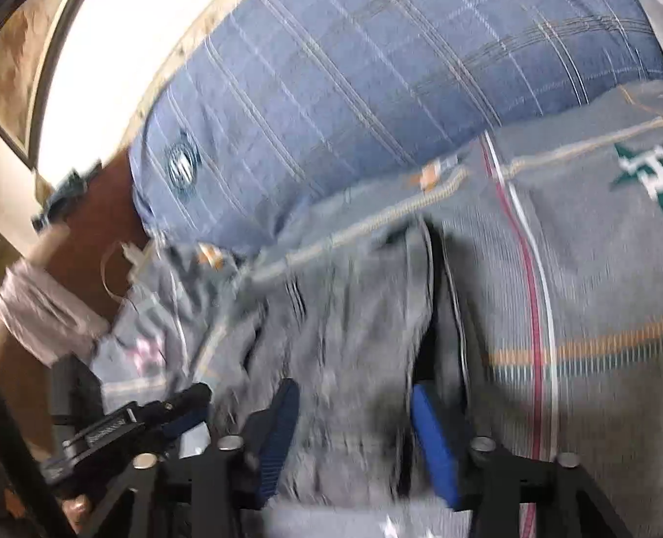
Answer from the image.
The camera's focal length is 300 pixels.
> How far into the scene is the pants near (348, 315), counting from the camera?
18 cm
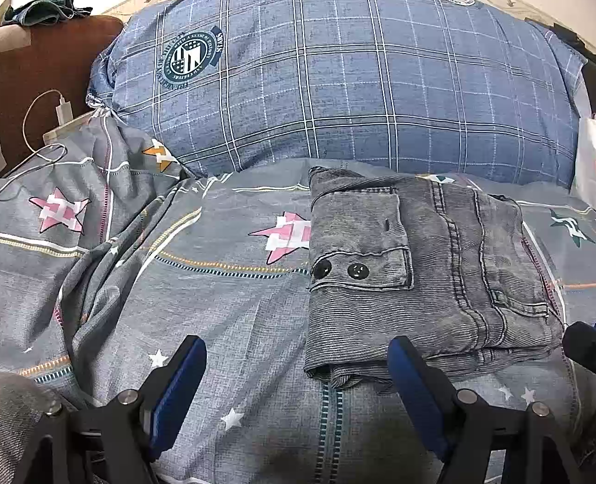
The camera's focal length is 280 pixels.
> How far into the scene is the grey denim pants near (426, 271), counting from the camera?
18 cm
